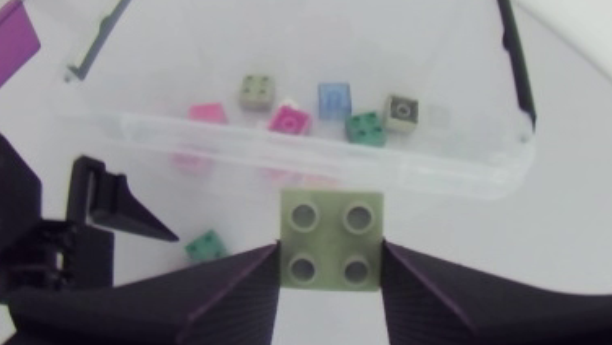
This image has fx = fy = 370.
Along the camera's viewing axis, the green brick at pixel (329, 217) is 11 cm out.
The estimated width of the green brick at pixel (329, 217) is 3 cm.
